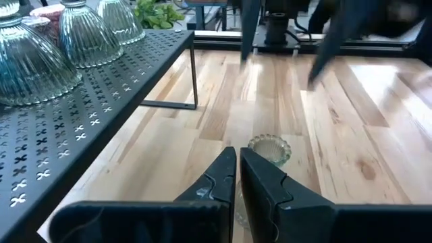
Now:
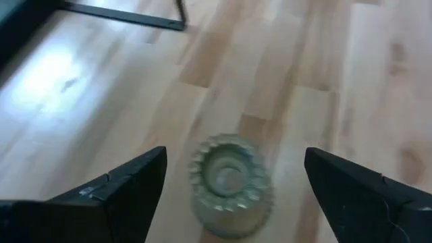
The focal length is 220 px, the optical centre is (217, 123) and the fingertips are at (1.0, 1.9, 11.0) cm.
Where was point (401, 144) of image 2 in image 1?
[356, 159]
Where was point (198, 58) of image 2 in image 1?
[211, 124]
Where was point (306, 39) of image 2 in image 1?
[279, 109]
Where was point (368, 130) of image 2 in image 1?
[334, 154]
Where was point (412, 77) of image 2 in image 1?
[347, 125]
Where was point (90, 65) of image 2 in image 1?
[128, 134]
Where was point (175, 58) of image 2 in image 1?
[193, 125]
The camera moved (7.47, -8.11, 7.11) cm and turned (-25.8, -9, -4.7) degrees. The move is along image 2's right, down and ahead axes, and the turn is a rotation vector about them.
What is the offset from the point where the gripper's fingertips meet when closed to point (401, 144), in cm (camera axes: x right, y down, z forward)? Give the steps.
Match in image 1: (356, 159)
Lens distortion: small
Without the rotation = (356, 159) rotated by (25.8, 9, 4.7) degrees = (414, 71)
Disparity in y = 71 - 144 = -73 px
Pixels from centre = 71 - 123 = -52 px
Depth = (focal length * move down - pixels from centre * move ahead) / disparity = (220 * (-8.11) - (-52) * 7.11) / (-73) = (-1784.2 - (-369.72)) / (-73) = -1414.48 / (-73) = 19.4 cm
Right of the camera ~ 16.6 cm
Down from the camera ~ 1.9 cm
From the fingertips = (right, down, depth) - fingertips = (16.6, 1.9, 19.4) - (1.0, 1.9, 11.0) = (15.6, 0.0, 8.4) cm
Would closing now pinch that exact spot? no
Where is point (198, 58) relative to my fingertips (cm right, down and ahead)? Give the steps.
Match in image 1: (211, 124)
Lens distortion: small
Without the rotation = (211, 124) rotated by (25.8, 9, 4.7) degrees = (252, 18)
Disparity in x = 252 - 198 = 54 px
Pixels from centre = 252 - 217 = 35 px
Depth = (focal length * move right - pixels from centre * move ahead) / disparity = (220 * 7.47 - 35 * 7.11) / 54 = (1643.4 - 248.85) / 54 = 1394.55 / 54 = 25.8 cm
Right of the camera = (x - centre x) * depth / focal length = (198 - 217) * 25.8 / 220 = -2.2 cm
Down from the camera = (y - centre y) * depth / focal length = (58 - 123) * 25.8 / 220 = -7.6 cm
From the fingertips = (right, down, depth) - fingertips = (-2.2, -7.6, 25.8) - (1.0, 1.9, 11.0) = (-3.2, -9.5, 14.8) cm
Would closing now pinch that exact spot? no
